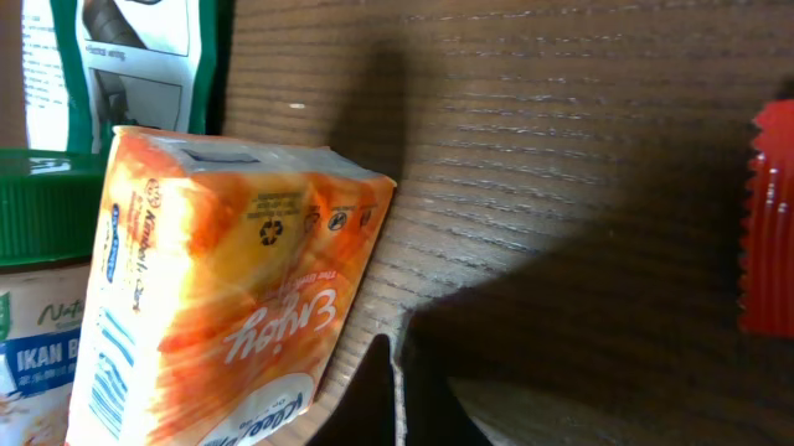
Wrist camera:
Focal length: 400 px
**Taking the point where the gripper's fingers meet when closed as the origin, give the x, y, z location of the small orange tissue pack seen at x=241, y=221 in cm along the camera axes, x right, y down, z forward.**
(-2.3, -3.5, -3.4)

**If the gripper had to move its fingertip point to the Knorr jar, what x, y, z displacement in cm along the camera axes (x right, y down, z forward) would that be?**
(-8.5, -4.5, 0.5)

